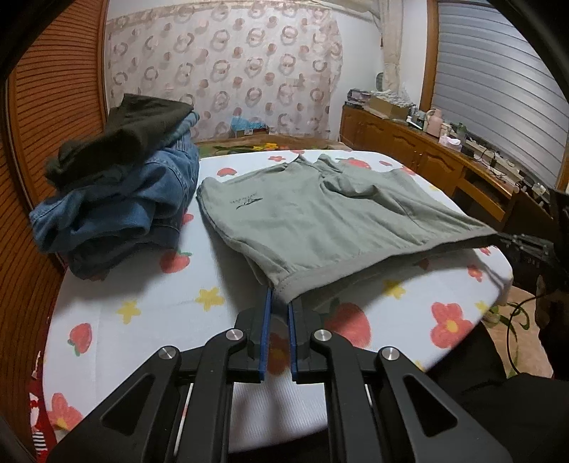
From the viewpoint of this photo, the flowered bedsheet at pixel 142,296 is 17.2cm away.
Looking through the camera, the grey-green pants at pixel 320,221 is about 25.5cm away.
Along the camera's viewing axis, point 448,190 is 108.1cm out.
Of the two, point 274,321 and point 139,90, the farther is point 139,90.
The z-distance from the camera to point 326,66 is 161.4cm.
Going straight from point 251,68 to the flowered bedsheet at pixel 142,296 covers 209.5cm.
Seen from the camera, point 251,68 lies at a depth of 153.0cm.
